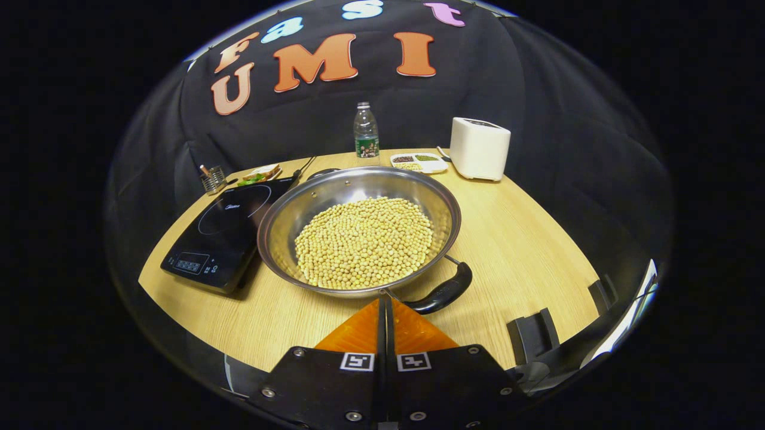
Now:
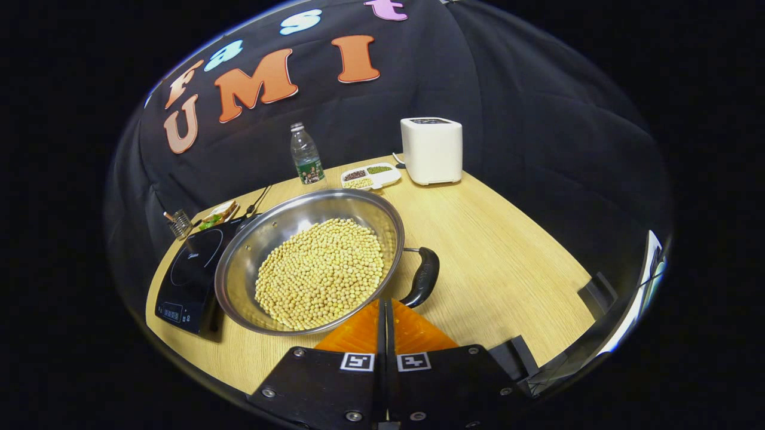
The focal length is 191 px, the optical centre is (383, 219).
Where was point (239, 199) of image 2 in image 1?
[282, 164]
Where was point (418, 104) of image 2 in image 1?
[467, 106]
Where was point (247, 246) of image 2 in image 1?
[299, 202]
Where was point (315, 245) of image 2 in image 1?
[369, 211]
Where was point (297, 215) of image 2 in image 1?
[354, 183]
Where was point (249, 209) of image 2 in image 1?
[297, 172]
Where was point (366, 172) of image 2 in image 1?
[414, 158]
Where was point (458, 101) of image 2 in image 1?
[504, 110]
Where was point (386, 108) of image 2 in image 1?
[436, 105]
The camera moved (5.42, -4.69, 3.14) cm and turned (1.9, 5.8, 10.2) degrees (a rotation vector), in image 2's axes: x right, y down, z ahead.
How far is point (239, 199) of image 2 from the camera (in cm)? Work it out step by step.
Match in image 1: (282, 164)
Lens distortion: too large to triangulate
Depth by eye: about 63.7 cm
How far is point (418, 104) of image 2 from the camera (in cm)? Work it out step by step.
Match in image 1: (467, 106)
Lens distortion: too large to triangulate
Depth by eye: about 66.4 cm
